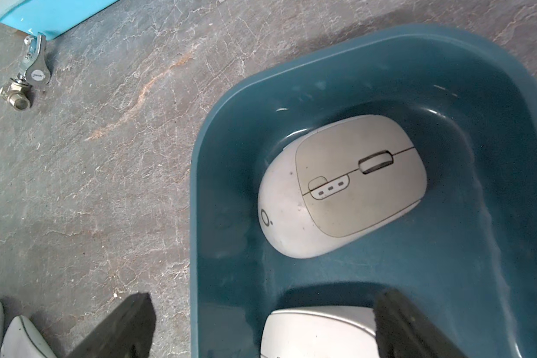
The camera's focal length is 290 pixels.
Query: sideways + vertical offset from gripper axis to the mouse at <343, 180>
Give it in centimetres. Roughly is fine.
Result: Right 4 centimetres; up 0 centimetres.
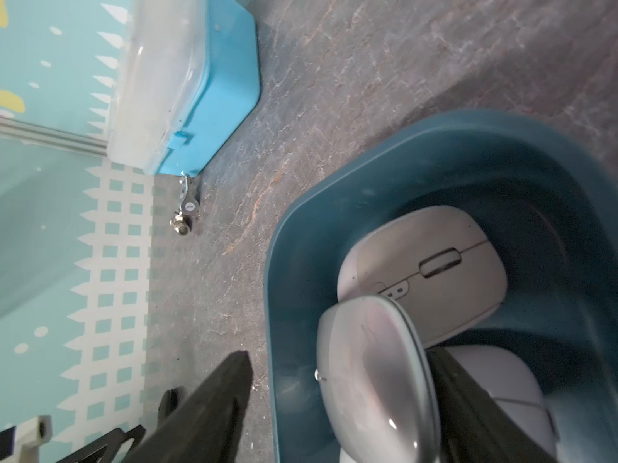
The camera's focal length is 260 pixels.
Query: sideways + vertical offset from gripper axis to the dark teal storage box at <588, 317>
Give it in centimetres. Roughly is fine.
Result: Right 10 centimetres; up 1 centimetre.
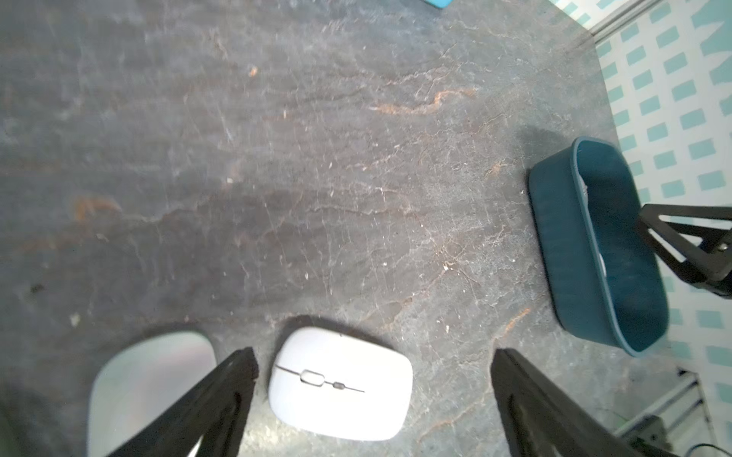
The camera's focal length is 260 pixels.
Query: sideways + vertical offset from gripper axis to the white mouse
Give it in centimetres. Roughly is fine.
Result: Left 2 centimetres; down 8 centimetres.
